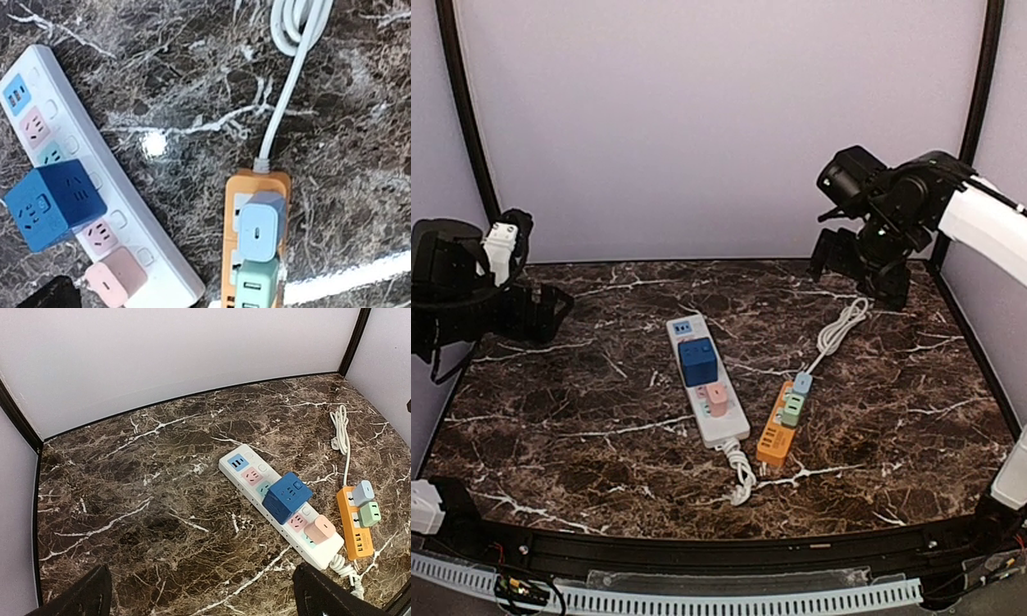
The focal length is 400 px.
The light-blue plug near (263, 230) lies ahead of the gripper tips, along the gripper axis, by 14.2 cm.
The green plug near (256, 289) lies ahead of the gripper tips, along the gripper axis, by 12.1 cm.
